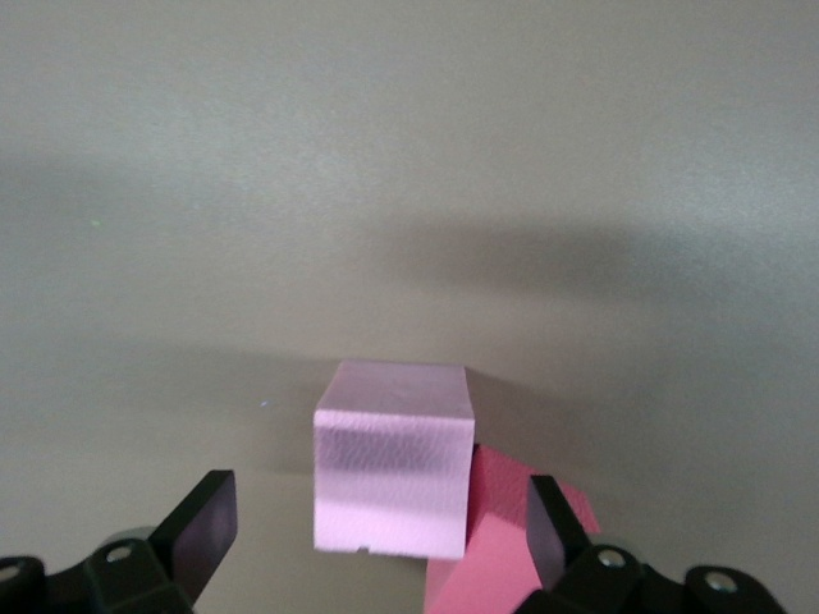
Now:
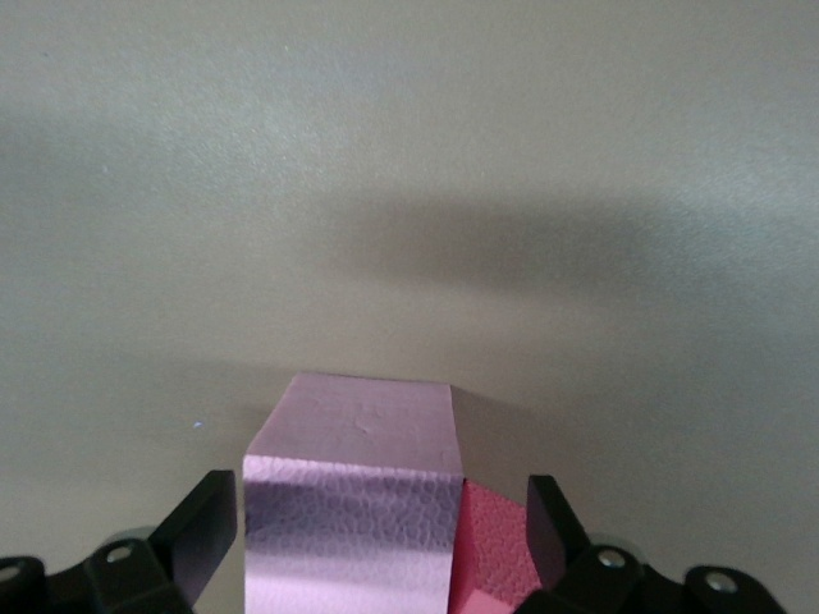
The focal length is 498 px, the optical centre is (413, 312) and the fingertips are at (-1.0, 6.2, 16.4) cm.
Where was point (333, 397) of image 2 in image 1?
[374, 375]
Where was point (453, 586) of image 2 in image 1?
[470, 511]
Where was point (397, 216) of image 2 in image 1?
[419, 235]
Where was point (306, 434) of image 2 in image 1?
[357, 397]
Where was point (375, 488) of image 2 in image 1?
[410, 432]
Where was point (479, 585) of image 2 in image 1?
[489, 510]
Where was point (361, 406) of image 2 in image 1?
[396, 380]
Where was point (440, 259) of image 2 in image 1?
[454, 267]
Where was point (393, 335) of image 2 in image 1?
[418, 328]
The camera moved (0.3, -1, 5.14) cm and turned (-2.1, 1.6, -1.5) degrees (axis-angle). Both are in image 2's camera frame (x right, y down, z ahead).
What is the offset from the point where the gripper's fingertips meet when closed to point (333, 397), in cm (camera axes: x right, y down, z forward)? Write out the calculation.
Match in image 1: (374, 375)
Lens distortion: small
Without the rotation = (374, 375) rotated by (2.1, -1.6, 1.5) degrees = (359, 355)
Parallax in y = 355 - 397 = -42 px
Pixels from centre = 355 - 312 = 43 px
Depth = (focal length * move down - pixels from centre * move ahead) / parallax = (498 * (-1) - 43 * 5.14) / (-42) = (-498 - 221.02) / (-42) = -719.02 / (-42) = 17.1 cm
Right of the camera = (x - centre x) * depth / focal length = (333 - 413) * 17.1 / 498 = -2.7 cm
Down from the camera = (y - centre y) * depth / focal length = (397 - 312) * 17.1 / 498 = 2.9 cm
Offset = (right, down, depth) - fingertips = (-2.7, 2.9, 17.1) - (-1.0, 6.2, 16.4) = (-1.7, -3.3, 0.7) cm
Is that point where the fingertips would close? no
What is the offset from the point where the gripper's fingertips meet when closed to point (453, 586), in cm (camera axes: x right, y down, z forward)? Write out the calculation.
Match in image 1: (470, 511)
Lens distortion: small
Without the rotation = (470, 511) rotated by (2.1, -1.6, 1.5) degrees = (450, 491)
Parallax in y = 491 - 586 = -95 px
Pixels from centre = 491 - 312 = 179 px
Depth = (focal length * move down - pixels from centre * move ahead) / parallax = (498 * (-1) - 179 * 5.14) / (-95) = (-498 - 920.06) / (-95) = -1418.06 / (-95) = 14.9 cm
Right of the camera = (x - centre x) * depth / focal length = (453 - 413) * 14.9 / 498 = 1.2 cm
Down from the camera = (y - centre y) * depth / focal length = (586 - 312) * 14.9 / 498 = 8.2 cm
Offset = (right, down, depth) - fingertips = (1.2, 8.2, 14.9) - (-1.0, 6.2, 16.4) = (2.2, 2.0, -1.5) cm
Is that point where the fingertips would close? no
